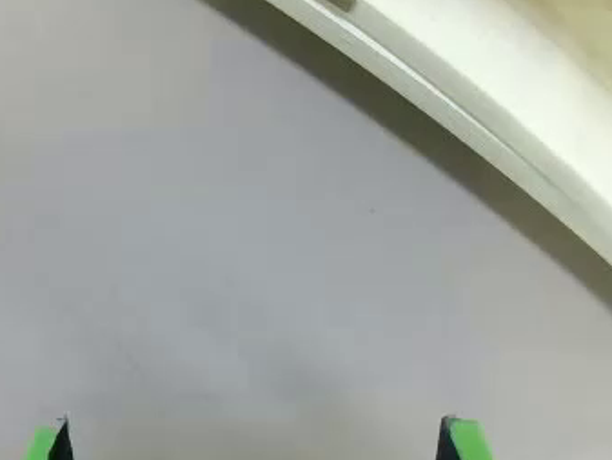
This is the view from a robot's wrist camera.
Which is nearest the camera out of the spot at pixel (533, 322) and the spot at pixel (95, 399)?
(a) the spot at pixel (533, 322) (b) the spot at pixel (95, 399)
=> b
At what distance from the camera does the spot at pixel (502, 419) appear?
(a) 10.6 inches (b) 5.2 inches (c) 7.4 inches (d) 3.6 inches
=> a
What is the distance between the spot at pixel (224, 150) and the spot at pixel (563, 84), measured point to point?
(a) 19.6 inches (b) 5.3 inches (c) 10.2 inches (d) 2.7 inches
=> b
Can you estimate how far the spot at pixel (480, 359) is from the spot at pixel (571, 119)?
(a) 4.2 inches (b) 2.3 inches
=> a
